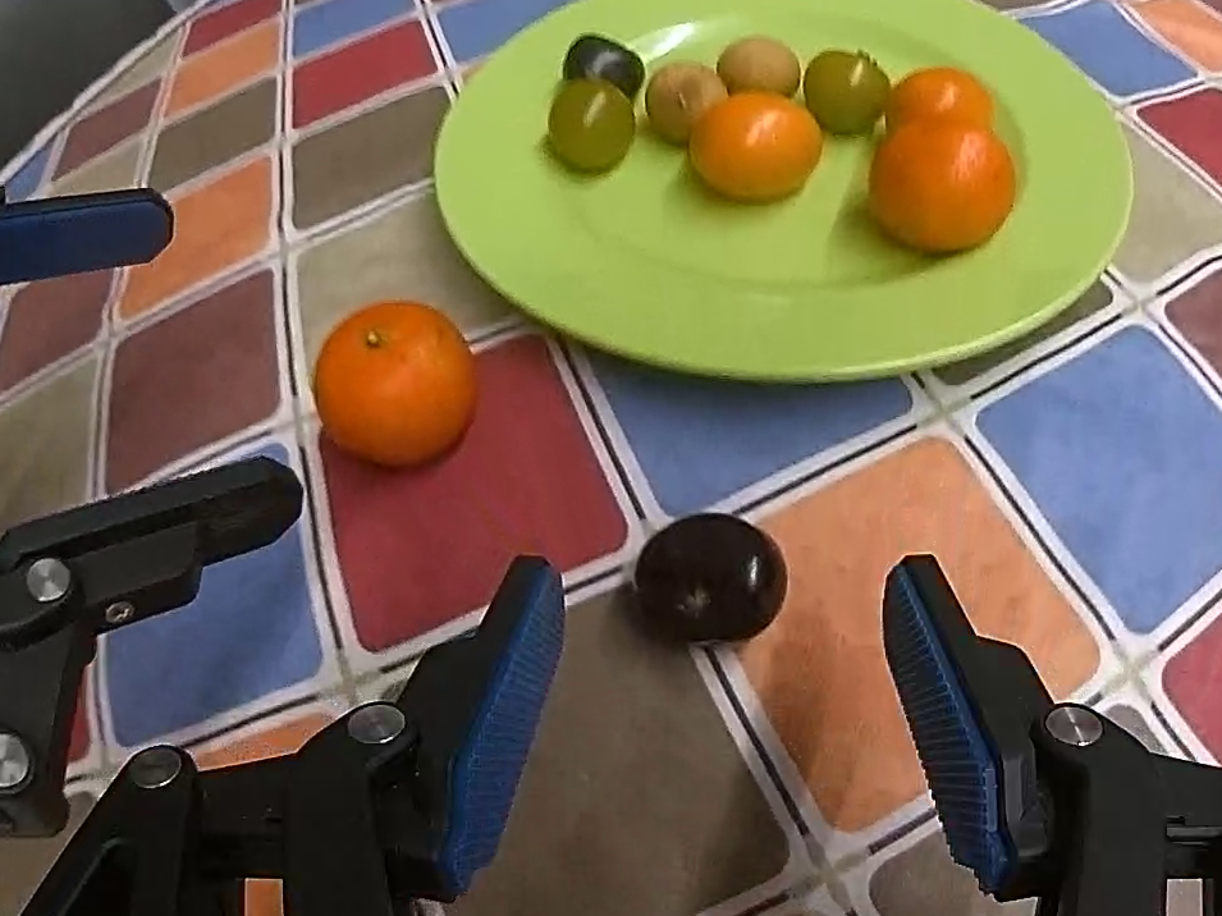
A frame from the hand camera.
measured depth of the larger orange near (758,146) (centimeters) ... 21.2
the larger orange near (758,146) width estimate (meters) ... 0.038
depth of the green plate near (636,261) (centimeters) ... 20.5
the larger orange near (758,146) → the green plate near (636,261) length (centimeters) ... 4.7
